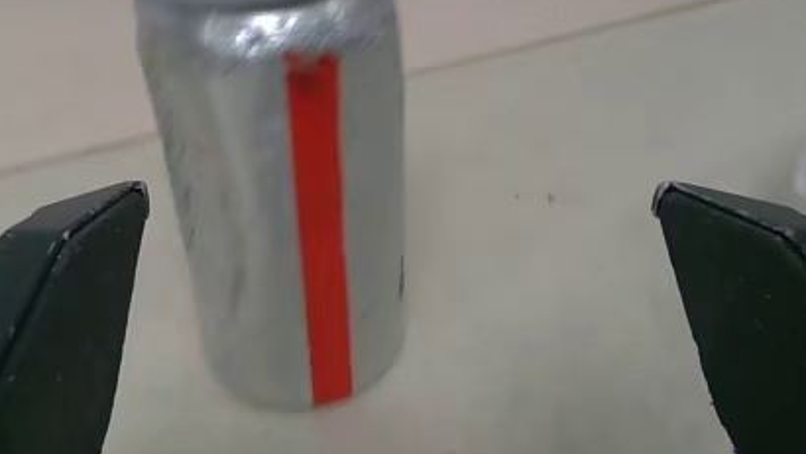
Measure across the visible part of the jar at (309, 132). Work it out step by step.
Real size ≈ 5.1 cm
Edge pixels: (166, 161), (404, 114)
Apparent size = sqrt((404 - 166)^2 + (161 - 114)^2) = 243 px
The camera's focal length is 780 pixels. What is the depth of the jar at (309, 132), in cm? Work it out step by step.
Distance from the camera = focal length * real size / apparent size = 780 * 5.1 / 243 = 16.4 cm
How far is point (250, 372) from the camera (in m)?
0.189
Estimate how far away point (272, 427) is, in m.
0.192
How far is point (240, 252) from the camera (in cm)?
16.5
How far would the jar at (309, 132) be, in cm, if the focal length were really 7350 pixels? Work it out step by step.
Distance from the camera = focal length * real size / apparent size = 7350 * 5.1 / 243 = 154.3 cm
